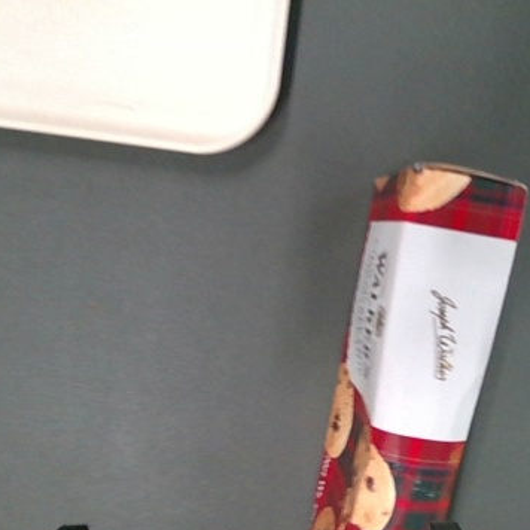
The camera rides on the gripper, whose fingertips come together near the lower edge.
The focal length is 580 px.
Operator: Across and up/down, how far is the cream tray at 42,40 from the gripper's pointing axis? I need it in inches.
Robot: left by 4.0 / up by 6.6
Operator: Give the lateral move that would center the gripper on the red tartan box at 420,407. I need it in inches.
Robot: right by 2.2
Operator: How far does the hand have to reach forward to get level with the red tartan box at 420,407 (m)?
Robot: 0.048
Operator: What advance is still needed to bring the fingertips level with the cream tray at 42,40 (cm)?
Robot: 12.5
